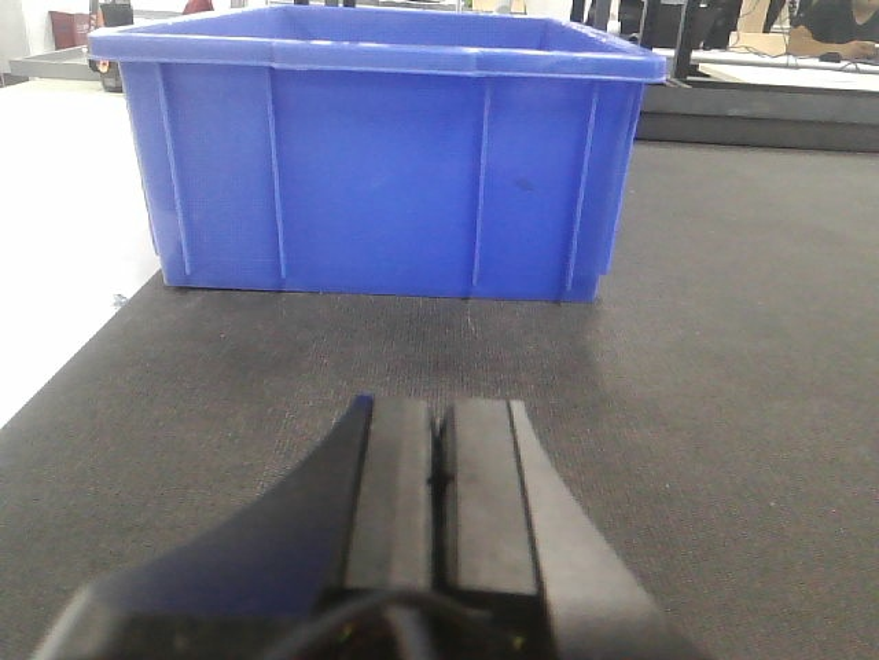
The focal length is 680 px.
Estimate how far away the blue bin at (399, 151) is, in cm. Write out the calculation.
Real span ≈ 32.0 cm
Endpoints: (137, 142), (628, 160)
Apparent span = sqrt((628 - 137)^2 + (160 - 142)^2) = 491 px
Distance = focal length * real span / apparent span = 680 * 32.0 / 491 = 44.3 cm
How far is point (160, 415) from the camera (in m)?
0.351
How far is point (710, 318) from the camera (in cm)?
48.2
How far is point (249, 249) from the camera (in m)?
0.473
